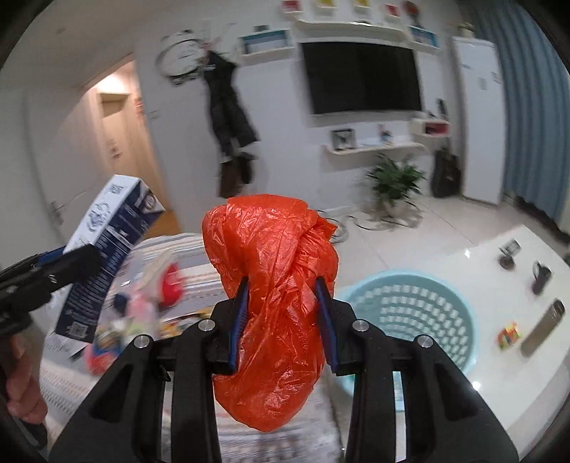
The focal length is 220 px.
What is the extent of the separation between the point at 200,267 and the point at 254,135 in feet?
3.78

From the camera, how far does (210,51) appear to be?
0.99m

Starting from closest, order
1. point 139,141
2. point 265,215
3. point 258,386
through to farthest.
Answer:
point 258,386 → point 265,215 → point 139,141

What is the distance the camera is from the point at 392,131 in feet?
5.47

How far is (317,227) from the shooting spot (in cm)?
12.0

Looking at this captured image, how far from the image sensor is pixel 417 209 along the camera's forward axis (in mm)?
1800

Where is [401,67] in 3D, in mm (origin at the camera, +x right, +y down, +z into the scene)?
(1021, -1433, 1305)

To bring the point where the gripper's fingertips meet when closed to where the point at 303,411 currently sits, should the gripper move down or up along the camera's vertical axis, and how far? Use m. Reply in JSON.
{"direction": "down", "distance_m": 0.147}

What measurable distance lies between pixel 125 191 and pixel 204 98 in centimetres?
173.7

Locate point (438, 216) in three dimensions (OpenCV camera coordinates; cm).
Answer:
(140.3, -14.4, 164.1)

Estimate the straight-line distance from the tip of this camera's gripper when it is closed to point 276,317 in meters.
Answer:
0.04

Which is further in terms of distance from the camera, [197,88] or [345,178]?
[345,178]

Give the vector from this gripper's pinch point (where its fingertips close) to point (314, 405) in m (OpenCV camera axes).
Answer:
(0.031, 0.148, 0.048)

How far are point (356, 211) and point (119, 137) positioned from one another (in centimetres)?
334.1

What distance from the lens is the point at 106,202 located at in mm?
113

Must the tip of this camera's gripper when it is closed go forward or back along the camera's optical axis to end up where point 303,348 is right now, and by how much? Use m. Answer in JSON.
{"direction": "back", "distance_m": 0.041}

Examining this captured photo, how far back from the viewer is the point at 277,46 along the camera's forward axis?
124.0 centimetres

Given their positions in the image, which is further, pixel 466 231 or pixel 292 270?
pixel 466 231

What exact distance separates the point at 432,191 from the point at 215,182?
2179 millimetres

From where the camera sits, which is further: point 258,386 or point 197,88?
point 197,88

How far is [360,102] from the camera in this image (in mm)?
1475

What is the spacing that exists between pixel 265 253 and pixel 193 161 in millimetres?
1824

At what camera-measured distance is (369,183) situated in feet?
6.19

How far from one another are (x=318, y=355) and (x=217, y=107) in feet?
4.39

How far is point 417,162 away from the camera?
1.81 metres

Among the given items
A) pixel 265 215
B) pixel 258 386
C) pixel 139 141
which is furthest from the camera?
pixel 139 141

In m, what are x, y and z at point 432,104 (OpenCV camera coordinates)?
(1.472, -1.263, 1.536)
